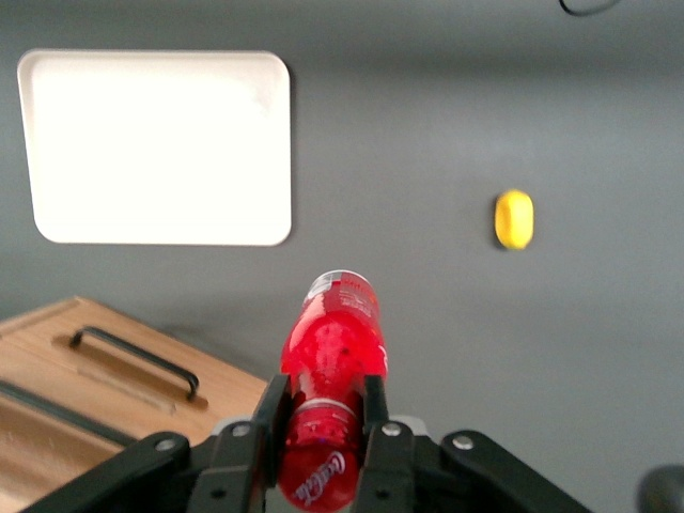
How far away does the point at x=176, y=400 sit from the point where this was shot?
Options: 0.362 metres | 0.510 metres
0.510 metres
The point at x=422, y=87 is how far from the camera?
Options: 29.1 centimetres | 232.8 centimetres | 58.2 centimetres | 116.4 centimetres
58.2 centimetres
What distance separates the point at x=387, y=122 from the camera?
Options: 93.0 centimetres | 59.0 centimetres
59.0 centimetres
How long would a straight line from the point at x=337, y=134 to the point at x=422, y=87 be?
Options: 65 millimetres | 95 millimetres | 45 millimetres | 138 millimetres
138 millimetres
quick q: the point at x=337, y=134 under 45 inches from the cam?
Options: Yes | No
Yes
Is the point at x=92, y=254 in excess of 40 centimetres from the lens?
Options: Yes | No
Yes
